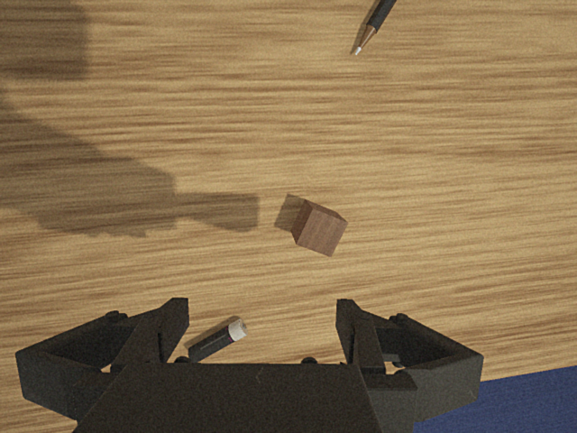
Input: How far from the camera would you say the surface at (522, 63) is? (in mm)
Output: That's 195 mm.
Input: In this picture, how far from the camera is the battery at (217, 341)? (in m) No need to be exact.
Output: About 0.22 m.
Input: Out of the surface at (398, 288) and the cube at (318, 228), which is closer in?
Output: Pretty sure it's the cube at (318, 228).
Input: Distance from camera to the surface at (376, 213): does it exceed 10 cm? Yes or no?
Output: Yes
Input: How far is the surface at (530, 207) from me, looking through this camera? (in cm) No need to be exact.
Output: Around 23 cm.
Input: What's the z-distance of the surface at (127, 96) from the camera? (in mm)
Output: About 169 mm from the camera.
